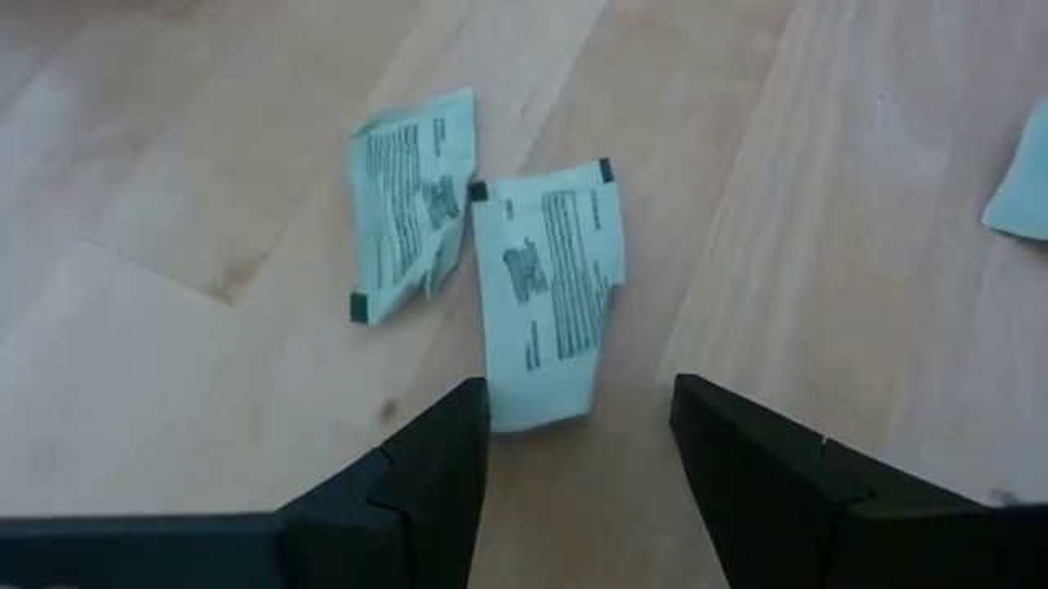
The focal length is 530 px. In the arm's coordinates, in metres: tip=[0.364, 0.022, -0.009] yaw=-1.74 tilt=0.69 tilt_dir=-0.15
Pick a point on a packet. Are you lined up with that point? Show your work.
Packet: pixel (552, 285)
Where the gripper would land if it went straight down: (577, 393)
Gap right in the picture ≈ -0.005 m
Gap up in the picture ≈ 0.023 m
Picture right, in the arm's axes = (cos(yaw), sin(yaw)) = (cos(-1.74), sin(-1.74)) = (-0.168, -0.986)
Picture up, in the arm's axes = (-sin(yaw), cos(yaw)) = (0.986, -0.168)
Move = gap right × picture right + gap up × picture up = -0.005 × (-0.168, -0.986) + 0.023 × (0.986, -0.168) = (0.024, 0.001) m
Target = tip + move = (0.364, 0.022) + (0.024, 0.001) = (0.388, 0.023) m
Distance to move = √(0.024² + 0.001²) = 0.024 m
Lined up (within 0.02 m)? 0.024 ≥ 0.02, so no
